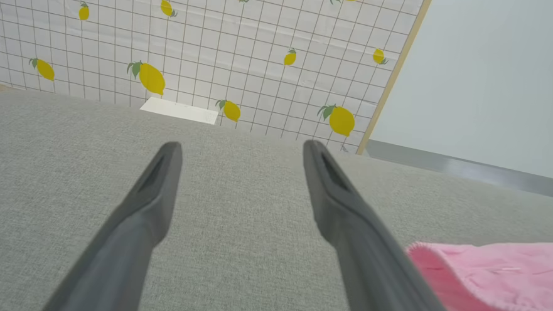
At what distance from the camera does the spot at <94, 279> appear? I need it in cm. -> 5.7 centimetres.
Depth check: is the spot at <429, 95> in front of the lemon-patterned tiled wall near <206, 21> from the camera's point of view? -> No.
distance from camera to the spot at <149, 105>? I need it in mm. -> 849 millimetres.
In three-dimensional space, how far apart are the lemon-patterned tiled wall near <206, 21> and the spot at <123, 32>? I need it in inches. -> 9.5 inches.
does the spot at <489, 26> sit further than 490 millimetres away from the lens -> Yes.
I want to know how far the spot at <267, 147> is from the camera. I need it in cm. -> 40.4 centimetres.
